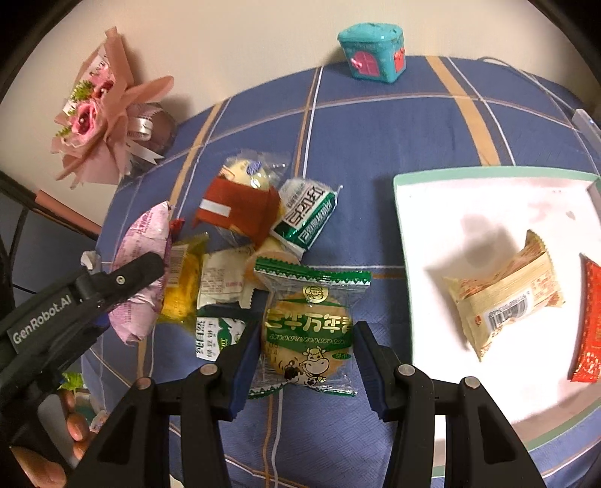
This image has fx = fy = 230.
**Estimate how far the spot at pixel (x=266, y=271) lies from the spot at pixel (x=207, y=88) in the physical scene. I need it in m. Roughly is fine. Number only.**
0.49

**What distance is the spot at pixel (x=212, y=378) from the camera at (m)? Roughly is fine. Number only.**
0.07

**the depth at the spot at pixel (x=178, y=325) (m)? Roughly is fine. Number only.**
0.24

**Could you figure out which of the spot at pixel (x=403, y=79) and the spot at pixel (x=266, y=271) is farther away?**
spot at pixel (x=403, y=79)

**camera to the spot at pixel (x=207, y=88) longer than camera to the spot at pixel (x=452, y=125)? Answer yes or no.**
Yes.

**Need depth of the spot at pixel (x=413, y=209) from the camera. I need it in m. Roughly is fine. Number only.**
0.18

